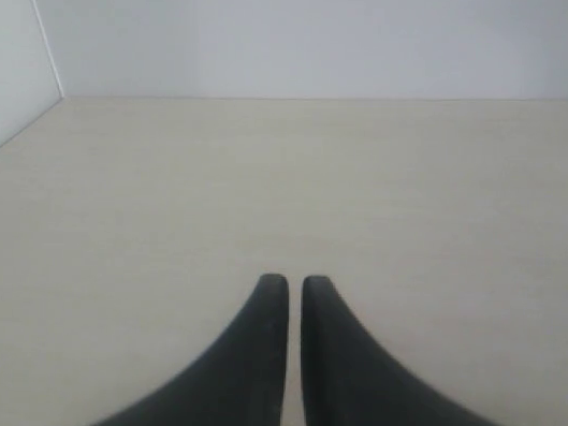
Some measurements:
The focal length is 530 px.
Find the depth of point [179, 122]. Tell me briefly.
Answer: Point [179, 122] has a depth from the camera of 66.8 cm.
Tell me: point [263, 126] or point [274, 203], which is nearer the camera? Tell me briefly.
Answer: Looking at point [263, 126] and point [274, 203], the camera sits closer to point [274, 203].
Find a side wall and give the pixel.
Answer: [4, 54]
